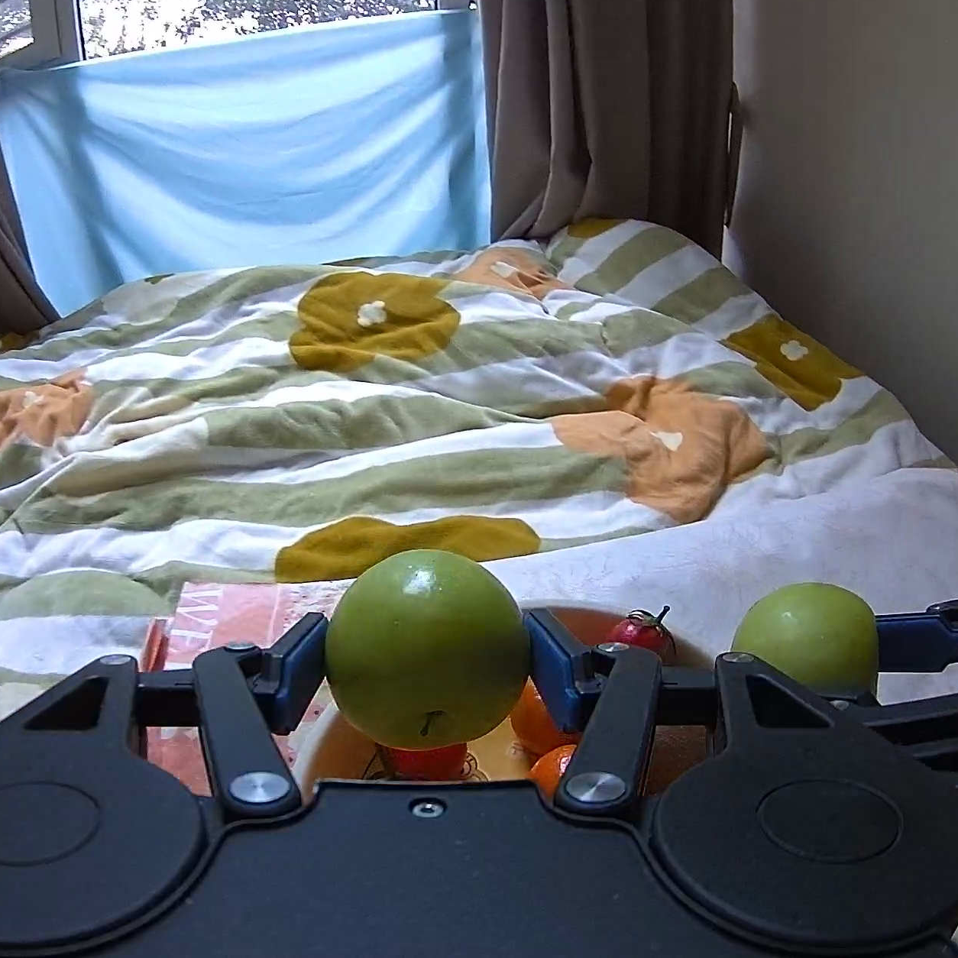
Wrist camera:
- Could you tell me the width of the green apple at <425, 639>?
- 48 mm
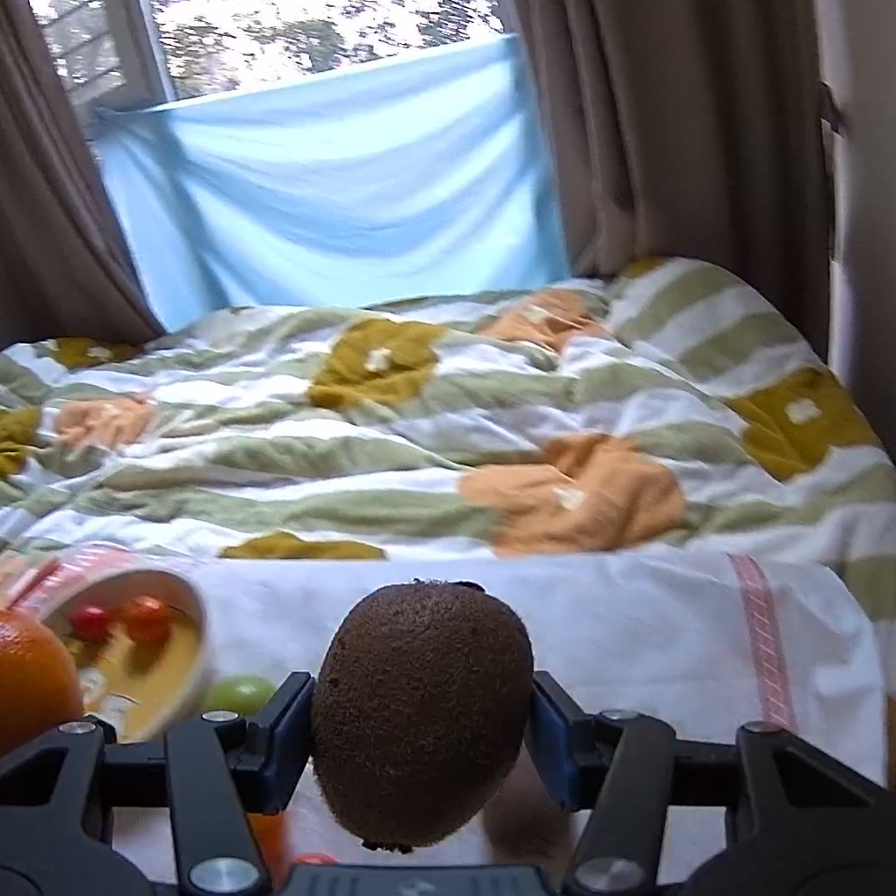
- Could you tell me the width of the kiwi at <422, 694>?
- 40 mm
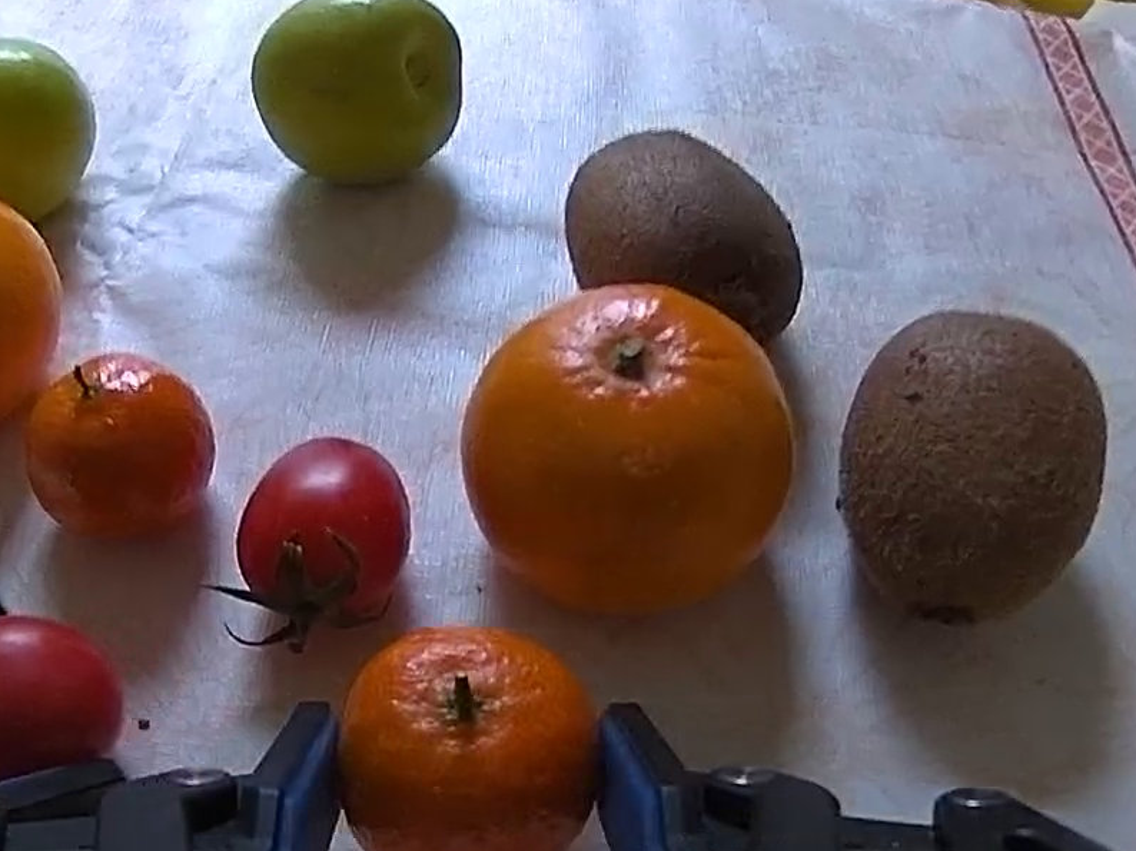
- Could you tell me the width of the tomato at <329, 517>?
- 29 mm
